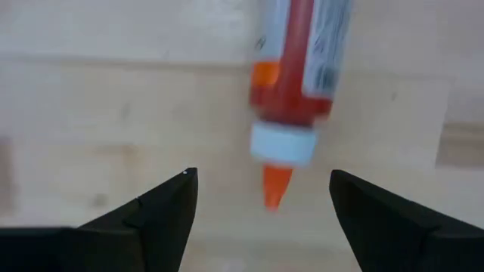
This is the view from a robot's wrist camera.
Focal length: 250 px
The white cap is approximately 0.5 in in width.
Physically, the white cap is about 0.9 in in length.
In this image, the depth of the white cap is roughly 3.4 in.
